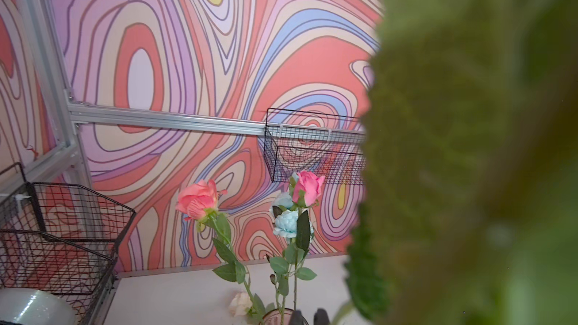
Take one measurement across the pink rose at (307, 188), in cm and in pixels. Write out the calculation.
True span ~ 4.6 cm
Edge pixels: (295, 185), (321, 193)
Span in pixels = sqrt((321 - 295)**2 + (193 - 185)**2) = 27 px
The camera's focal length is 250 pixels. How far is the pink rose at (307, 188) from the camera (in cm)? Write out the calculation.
Depth = focal length * true span / span in pixels = 250 * 4.6 / 27 = 42.6 cm
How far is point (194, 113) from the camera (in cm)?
63.3
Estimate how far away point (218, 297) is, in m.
0.727
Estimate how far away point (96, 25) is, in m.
0.503
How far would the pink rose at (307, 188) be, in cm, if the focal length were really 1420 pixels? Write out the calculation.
Depth = focal length * true span / span in pixels = 1420 * 4.6 / 27 = 241.9 cm
